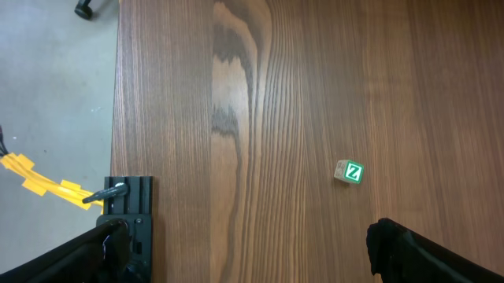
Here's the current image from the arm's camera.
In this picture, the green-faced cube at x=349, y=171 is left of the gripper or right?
For the green-faced cube at x=349, y=171, it's right.
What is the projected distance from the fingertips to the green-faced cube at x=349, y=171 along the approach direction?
The green-faced cube at x=349, y=171 is 10.5 inches ahead.
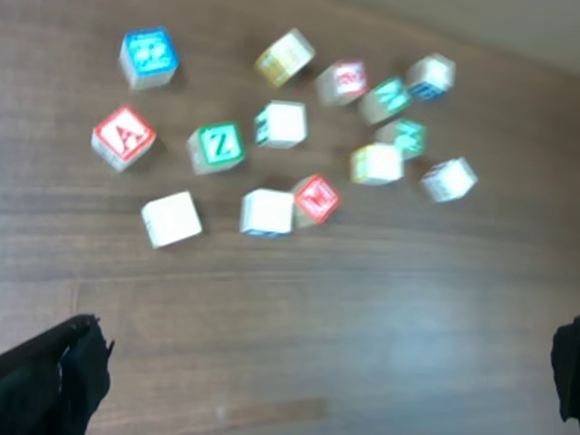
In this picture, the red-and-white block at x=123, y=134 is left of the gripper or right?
For the red-and-white block at x=123, y=134, it's left.
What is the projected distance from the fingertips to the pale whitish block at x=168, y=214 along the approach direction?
The pale whitish block at x=168, y=214 is 8.1 inches ahead.
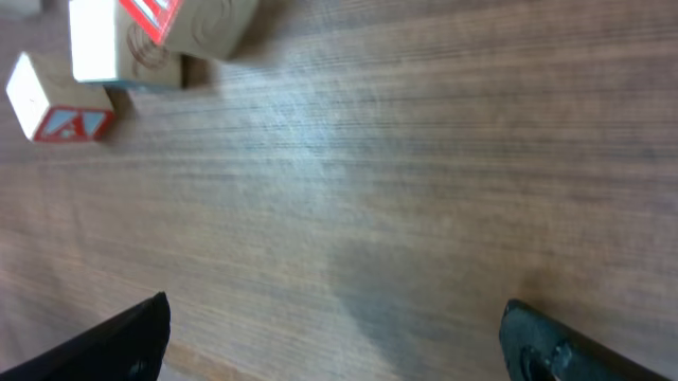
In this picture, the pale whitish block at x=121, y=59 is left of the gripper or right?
For the pale whitish block at x=121, y=59, it's left.
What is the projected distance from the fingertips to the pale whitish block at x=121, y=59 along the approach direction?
The pale whitish block at x=121, y=59 is 2.6 inches ahead.
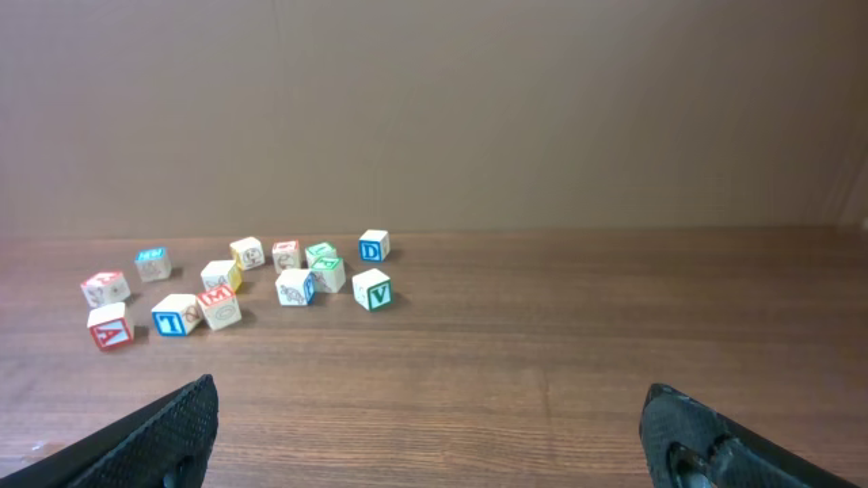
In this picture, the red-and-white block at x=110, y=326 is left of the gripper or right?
For the red-and-white block at x=110, y=326, it's left.
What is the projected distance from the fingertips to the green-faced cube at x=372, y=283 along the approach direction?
The green-faced cube at x=372, y=283 is 12.6 inches ahead.
